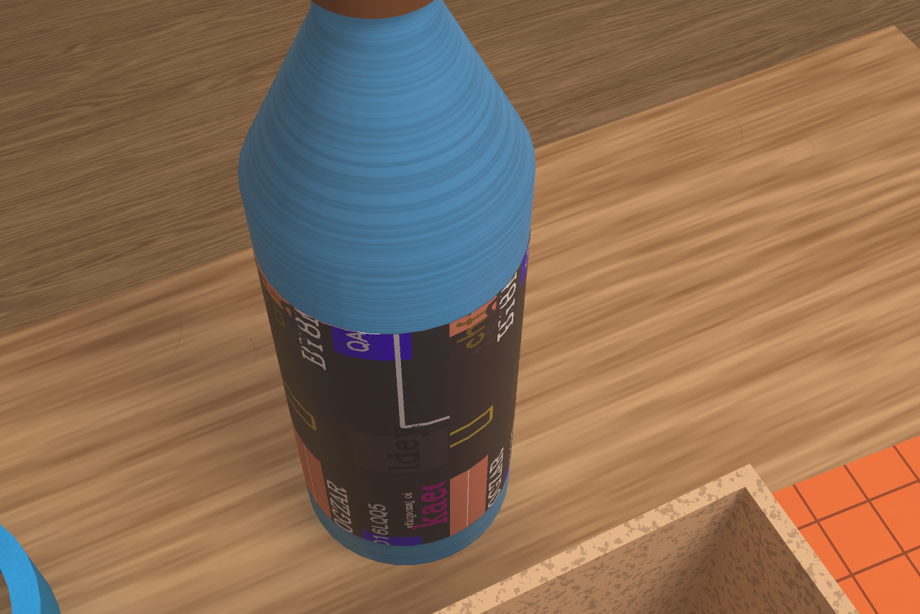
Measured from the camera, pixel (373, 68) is 8 inches away.
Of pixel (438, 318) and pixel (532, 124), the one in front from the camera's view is pixel (438, 318).
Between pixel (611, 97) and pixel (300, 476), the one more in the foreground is pixel (300, 476).
